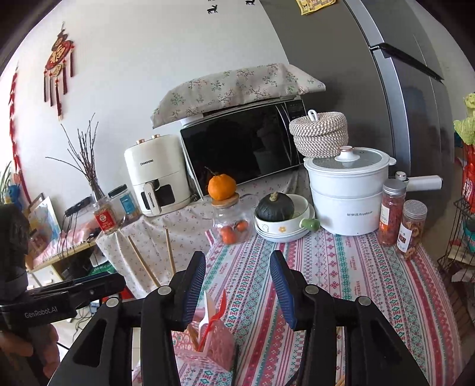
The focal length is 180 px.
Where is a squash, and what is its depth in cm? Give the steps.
Position in the image: (276, 207)
Opposite edges: (256, 206), (294, 206)
Apparent size = 294 - 256 = 38 px
Actual size ≈ 9.8 cm
Depth = focal length * actual size / apparent size = 180 * 9.8 / 38 = 46.4 cm
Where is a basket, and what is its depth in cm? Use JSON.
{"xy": [320, 138], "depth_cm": 39.1}
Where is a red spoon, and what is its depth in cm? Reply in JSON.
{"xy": [213, 318], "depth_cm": 19.1}
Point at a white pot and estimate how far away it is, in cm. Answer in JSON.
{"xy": [342, 216], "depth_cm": 37.0}
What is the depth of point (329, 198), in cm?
37.7
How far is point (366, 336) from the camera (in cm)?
4.4
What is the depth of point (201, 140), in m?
0.54
